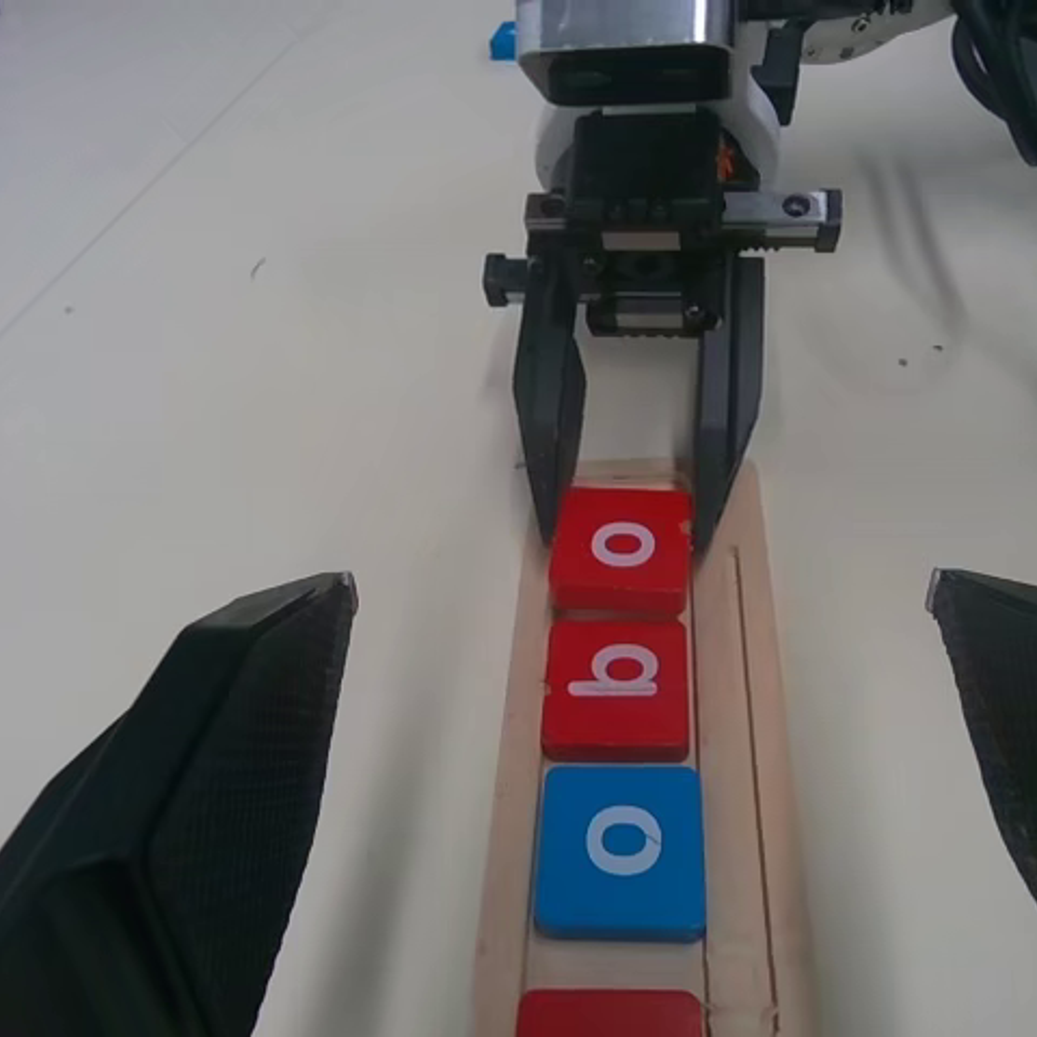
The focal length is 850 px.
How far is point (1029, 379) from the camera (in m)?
0.250
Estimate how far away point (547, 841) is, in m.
0.157
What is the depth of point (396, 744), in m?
0.192
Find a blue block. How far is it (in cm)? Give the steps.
Location: (621, 854)
Opposite edges: (620, 768), (620, 938)
Size in pixels = 938 − 768 = 170 px
True size ≈ 3.0 cm
Depth = focal length × true size ÷ size in pixels = 850 × 3.0 ÷ 170 = 15.0 cm
